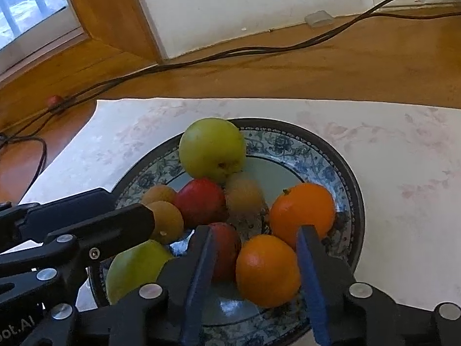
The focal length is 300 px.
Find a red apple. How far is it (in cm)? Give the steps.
Location: (201, 204)
Edges: (176, 207), (224, 195)
Size in pixels = sqrt((224 - 176)^2 + (207 - 195)^2) = 49 px
True size: about 2.9 cm
Depth = focal length * true size / size in pixels = 300 * 2.9 / 49 = 17.8 cm
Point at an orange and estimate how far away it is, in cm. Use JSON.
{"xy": [266, 266], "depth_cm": 13.0}
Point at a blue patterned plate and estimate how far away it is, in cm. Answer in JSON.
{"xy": [242, 332], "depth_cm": 13.1}
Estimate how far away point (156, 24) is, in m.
0.394
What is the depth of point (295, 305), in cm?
13.6
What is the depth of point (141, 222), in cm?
13.2
